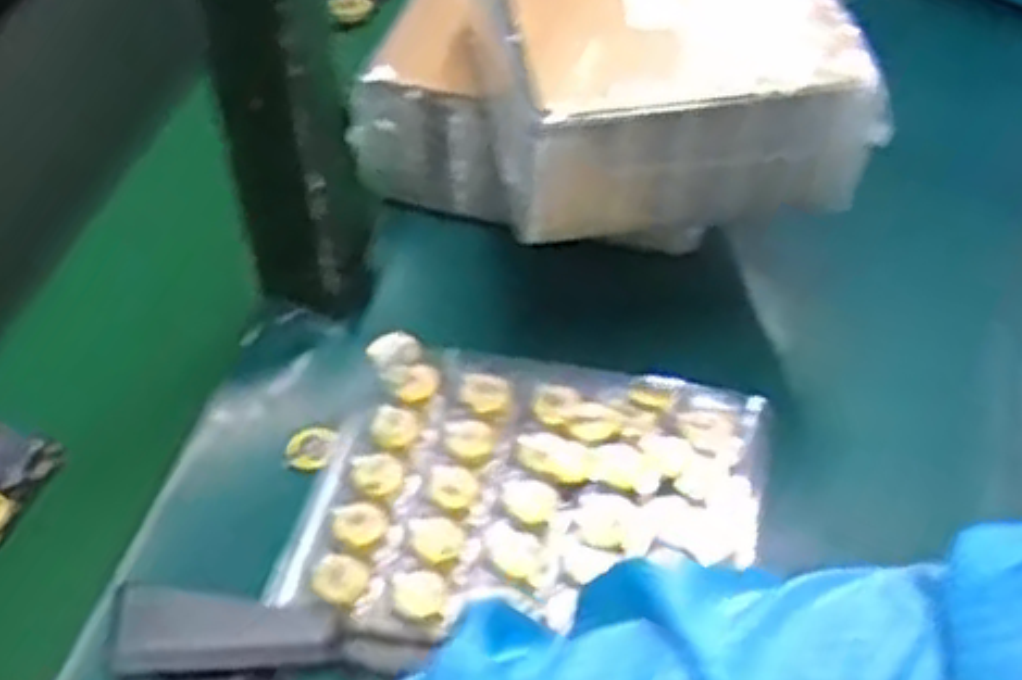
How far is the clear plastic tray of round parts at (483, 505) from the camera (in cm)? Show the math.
Edges: (317, 476), (757, 546)
True size ≈ 17.9 cm
Apparent size = sqrt((757 - 317)^2 + (546 - 476)^2) = 446 px
Focal length ≈ 1310 px
Depth = focal length * true size / apparent size = 1310 * 17.9 / 446 = 52.6 cm
